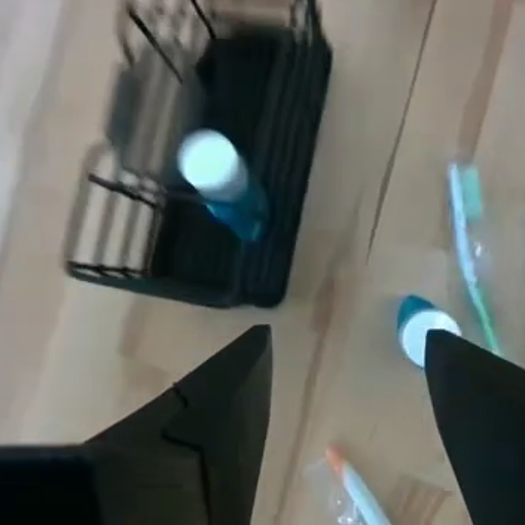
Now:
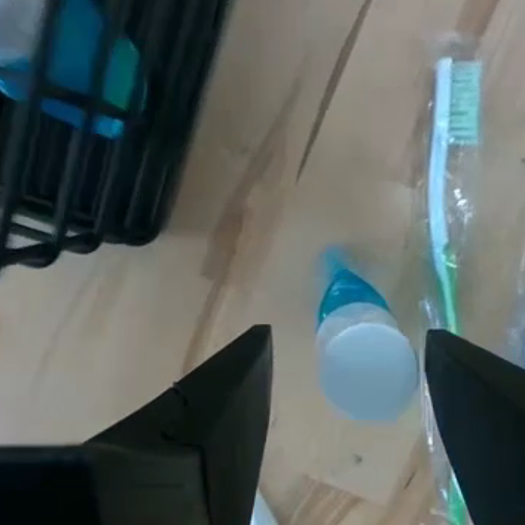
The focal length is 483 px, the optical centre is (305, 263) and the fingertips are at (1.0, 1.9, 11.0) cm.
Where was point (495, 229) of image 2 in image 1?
[510, 271]
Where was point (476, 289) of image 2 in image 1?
[504, 311]
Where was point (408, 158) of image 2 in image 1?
[440, 231]
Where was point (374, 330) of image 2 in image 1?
[428, 317]
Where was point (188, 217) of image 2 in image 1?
[297, 288]
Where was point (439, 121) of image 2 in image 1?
[457, 203]
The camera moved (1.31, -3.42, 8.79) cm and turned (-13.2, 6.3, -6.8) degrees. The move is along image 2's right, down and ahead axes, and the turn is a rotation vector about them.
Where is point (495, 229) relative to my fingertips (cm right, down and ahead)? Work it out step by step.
In image 1: (510, 271)
Lens distortion: small
Corrected for the turn = (510, 271) rotated by (13.2, -6.3, 6.8) degrees = (457, 181)
Disparity in y = 181 − 229 = -48 px
Pixels from centre = 181 − 263 = -82 px
Depth = (focal length × move down − pixels from centre × move ahead) / disparity = (483 × (-3.42) − (-82) × 8.79) / (-48) = (-1651.86 − (-720.78)) / (-48) = -931.08 / (-48) = 19.4 cm
Right of the camera = (x − centre x) × depth / focal length = (495 − 305) × 19.4 / 483 = 7.6 cm
Down from the camera = (y − centre y) × depth / focal length = (229 − 263) × 19.4 / 483 = -1.4 cm
Offset = (right, down, depth) − fingertips = (7.6, -1.4, 19.4) − (1.0, 1.9, 11.0) = (6.6, -3.3, 8.4) cm
Between the fingers? no
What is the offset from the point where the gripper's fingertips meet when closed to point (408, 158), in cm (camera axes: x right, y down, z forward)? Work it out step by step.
In image 1: (440, 231)
Lens distortion: small
Corrected for the turn = (440, 231) rotated by (13.2, -6.3, 6.8) degrees = (398, 132)
Disparity in y = 132 − 158 = -26 px
Pixels from centre = 132 − 263 = -131 px
Depth = (focal length × move down − pixels from centre × move ahead) / disparity = (483 × (-3.42) − (-131) × 8.79) / (-26) = (-1651.86 − (-1151.49)) / (-26) = -500.37 / (-26) = 19.2 cm
Right of the camera = (x − centre x) × depth / focal length = (408 − 305) × 19.2 / 483 = 4.1 cm
Down from the camera = (y − centre y) × depth / focal length = (158 − 263) × 19.2 / 483 = -4.2 cm
Offset = (right, down, depth) − fingertips = (4.1, -4.2, 19.2) − (1.0, 1.9, 11.0) = (3.1, -6.1, 8.2) cm
Between the fingers? no
